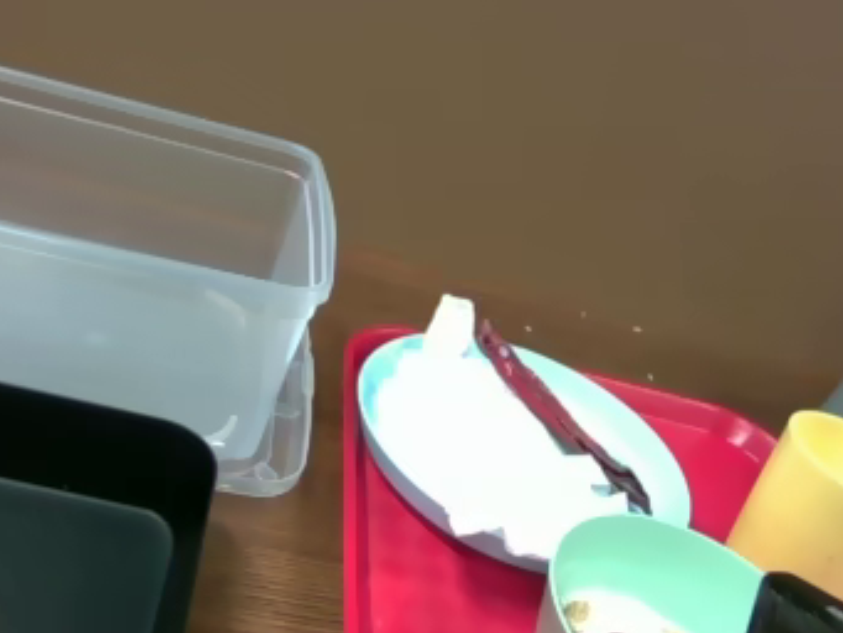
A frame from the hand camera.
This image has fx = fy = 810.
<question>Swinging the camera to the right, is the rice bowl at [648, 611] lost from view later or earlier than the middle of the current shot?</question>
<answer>later</answer>
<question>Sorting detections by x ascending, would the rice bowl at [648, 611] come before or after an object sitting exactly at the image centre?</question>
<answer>after</answer>
